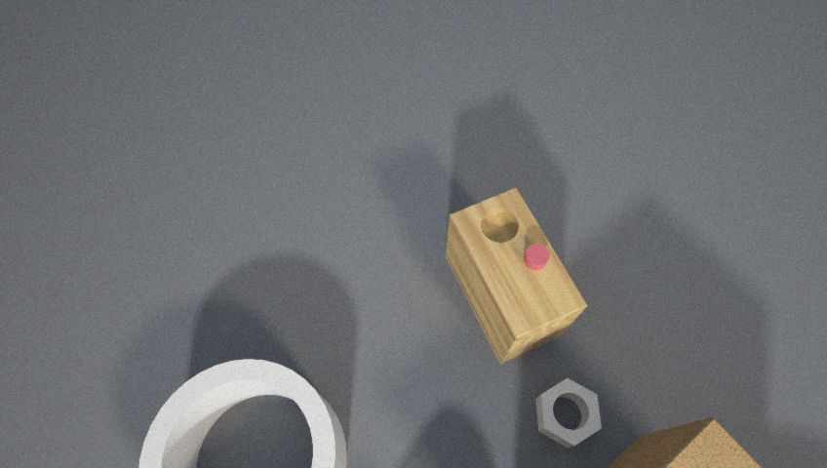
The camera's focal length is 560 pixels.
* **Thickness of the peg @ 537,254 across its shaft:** 1.3 cm
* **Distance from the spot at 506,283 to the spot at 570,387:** 7.8 cm
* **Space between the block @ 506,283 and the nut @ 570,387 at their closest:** 2.5 cm
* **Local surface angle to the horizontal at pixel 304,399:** 0°
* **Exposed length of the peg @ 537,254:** 0.8 cm
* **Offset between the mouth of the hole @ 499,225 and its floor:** 0.8 cm
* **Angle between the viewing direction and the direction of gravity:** 25°
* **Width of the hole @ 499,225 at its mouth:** 2.1 cm
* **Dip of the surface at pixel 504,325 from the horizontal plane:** 88°
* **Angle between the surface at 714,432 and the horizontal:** 0°
